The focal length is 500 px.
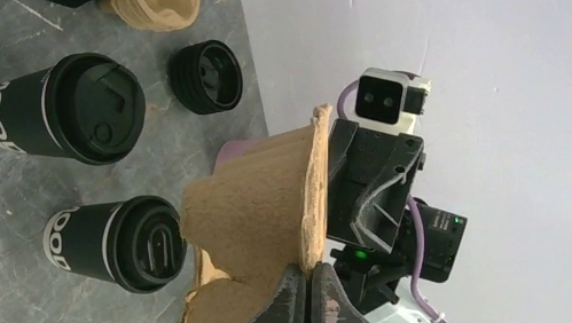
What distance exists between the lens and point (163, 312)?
24.36 inches

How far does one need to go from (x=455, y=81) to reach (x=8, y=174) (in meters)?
0.59

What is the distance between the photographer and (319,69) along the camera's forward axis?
827 mm

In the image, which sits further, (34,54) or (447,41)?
(447,41)

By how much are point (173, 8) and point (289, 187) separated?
18.76 inches

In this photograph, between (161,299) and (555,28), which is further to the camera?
(555,28)

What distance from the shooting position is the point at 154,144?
2.037 feet

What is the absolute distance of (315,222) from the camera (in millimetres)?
145

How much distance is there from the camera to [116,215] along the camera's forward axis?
43.1 centimetres

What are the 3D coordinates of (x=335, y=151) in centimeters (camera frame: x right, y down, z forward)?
(4.1, -0.7, 40.8)

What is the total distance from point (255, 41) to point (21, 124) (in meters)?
0.51

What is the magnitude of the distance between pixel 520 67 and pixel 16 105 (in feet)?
2.04

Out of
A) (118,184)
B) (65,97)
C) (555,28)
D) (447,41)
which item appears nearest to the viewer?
(65,97)

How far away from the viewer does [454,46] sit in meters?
0.72

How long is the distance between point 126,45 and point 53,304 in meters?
0.29

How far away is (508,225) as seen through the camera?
30.45 inches

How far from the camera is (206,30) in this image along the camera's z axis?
0.72 meters

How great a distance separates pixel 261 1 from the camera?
82.6 centimetres

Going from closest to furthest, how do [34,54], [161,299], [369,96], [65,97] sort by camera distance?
[65,97] < [369,96] < [34,54] < [161,299]

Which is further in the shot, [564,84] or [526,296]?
[526,296]

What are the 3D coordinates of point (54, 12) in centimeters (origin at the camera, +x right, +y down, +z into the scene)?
(-22.4, -14.4, 50.8)

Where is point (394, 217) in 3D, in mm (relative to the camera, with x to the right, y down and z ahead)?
(89, 46, 396)

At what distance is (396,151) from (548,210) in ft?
1.54
